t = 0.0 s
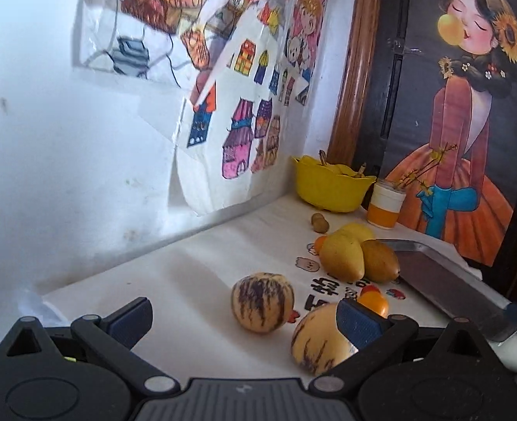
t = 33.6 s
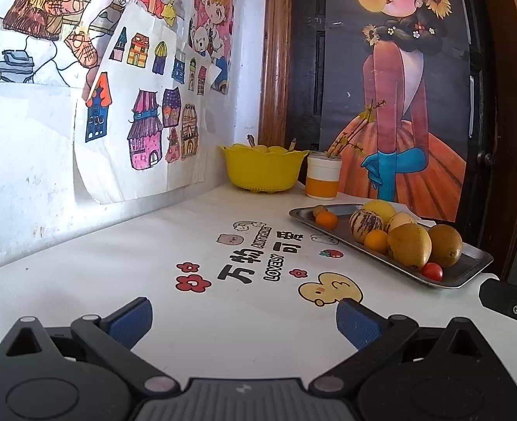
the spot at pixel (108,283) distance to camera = 19.6 centimeters
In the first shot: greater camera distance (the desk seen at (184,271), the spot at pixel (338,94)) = the spot at pixel (338,94)
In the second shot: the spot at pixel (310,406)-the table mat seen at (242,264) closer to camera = the spot at pixel (310,406)
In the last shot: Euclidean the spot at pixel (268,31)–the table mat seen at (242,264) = 70.6 centimeters
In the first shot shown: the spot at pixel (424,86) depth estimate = 82.4 centimeters
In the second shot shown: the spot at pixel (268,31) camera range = 70.8 centimeters
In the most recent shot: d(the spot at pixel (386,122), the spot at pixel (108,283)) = 98.5 centimeters
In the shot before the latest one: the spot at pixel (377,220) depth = 63.6 centimeters
